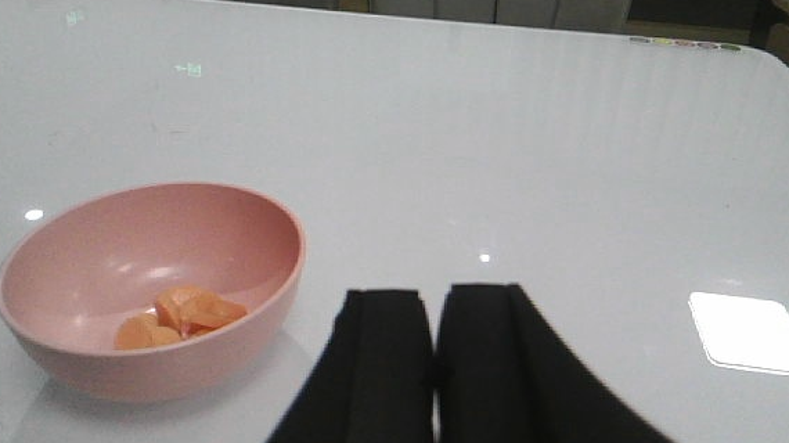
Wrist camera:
Q1. From fingertips to the pink bowl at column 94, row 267, what's the distance (cm)?
A1. Roughly 28.5 centimeters.

